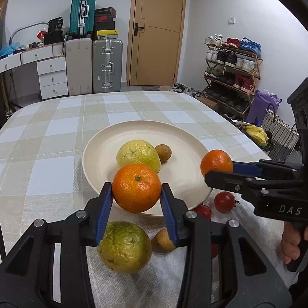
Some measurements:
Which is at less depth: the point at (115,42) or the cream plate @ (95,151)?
Should be the cream plate @ (95,151).
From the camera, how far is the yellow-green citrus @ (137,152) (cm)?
About 19.1 cm.
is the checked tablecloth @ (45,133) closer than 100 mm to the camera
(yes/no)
no
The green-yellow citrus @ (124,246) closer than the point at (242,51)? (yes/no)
yes
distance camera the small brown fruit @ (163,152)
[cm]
About 25.6 cm.
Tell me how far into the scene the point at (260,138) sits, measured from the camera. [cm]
Somewhere near 80.2 cm.
